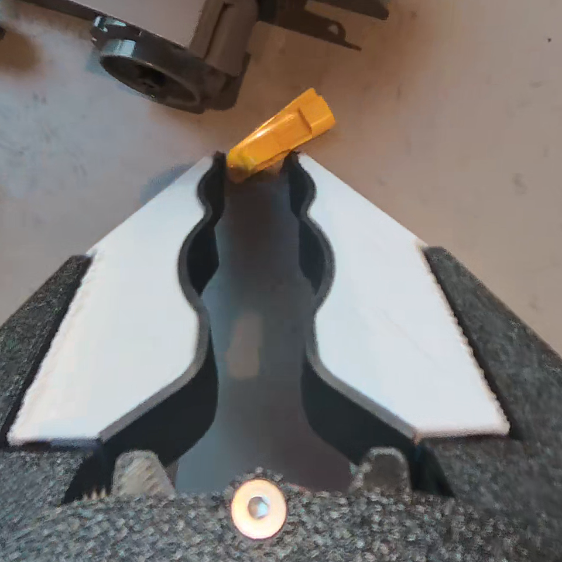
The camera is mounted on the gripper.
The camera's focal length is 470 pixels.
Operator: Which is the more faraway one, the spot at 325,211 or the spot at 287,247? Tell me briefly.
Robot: The spot at 287,247 is farther.
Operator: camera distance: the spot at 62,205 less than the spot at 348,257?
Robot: No
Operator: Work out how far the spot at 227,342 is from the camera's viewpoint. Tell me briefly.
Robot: The camera is 15 cm from the spot at 227,342.
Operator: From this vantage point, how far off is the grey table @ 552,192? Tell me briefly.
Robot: Its depth is about 15 cm.
